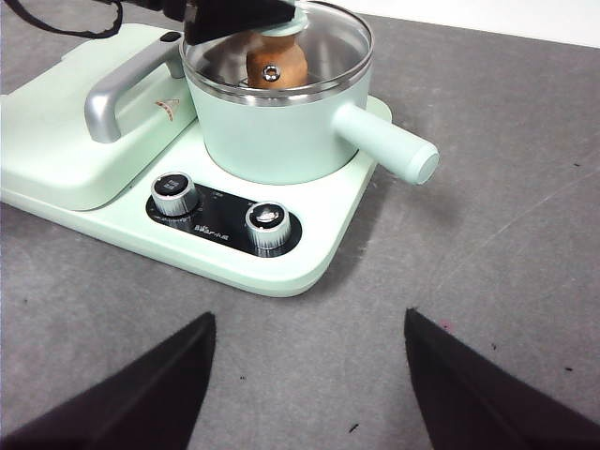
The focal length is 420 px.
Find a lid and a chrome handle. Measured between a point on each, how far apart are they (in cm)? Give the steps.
Lid: at (301, 61), depth ≈ 35.4 cm
Chrome handle: at (100, 119), depth ≈ 34.0 cm
Gap in the image plane ≈ 16.9 cm
Depth gap = 35.4 - 34.0 = 1.4 cm
Straight-line distance = sqrt(gap in the image plane^2 + depth gap^2) = sqrt(16.9^2 + 1.4^2) = 17.0 cm
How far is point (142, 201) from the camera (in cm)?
35.6
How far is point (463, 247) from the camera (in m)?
0.388
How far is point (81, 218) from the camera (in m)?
0.350
